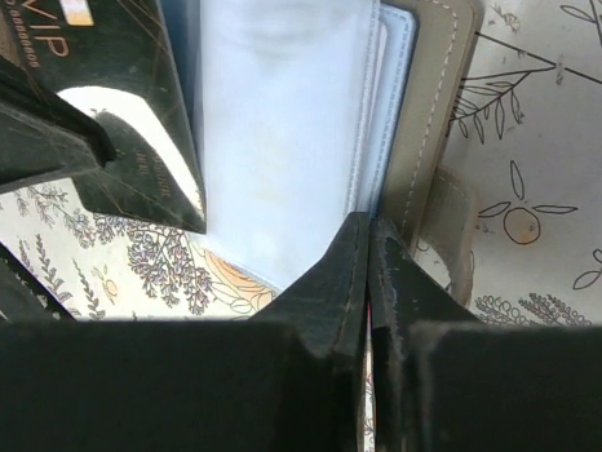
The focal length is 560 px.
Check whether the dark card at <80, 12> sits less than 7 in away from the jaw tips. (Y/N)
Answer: Y
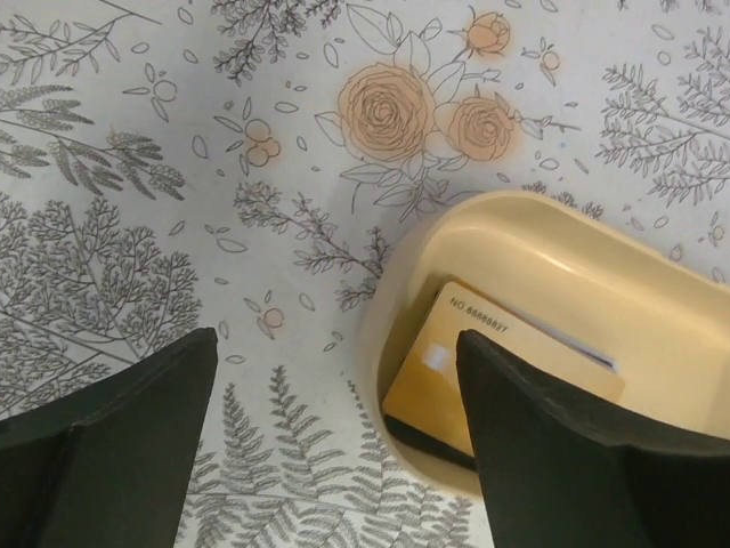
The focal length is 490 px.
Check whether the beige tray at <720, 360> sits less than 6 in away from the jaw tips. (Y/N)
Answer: N
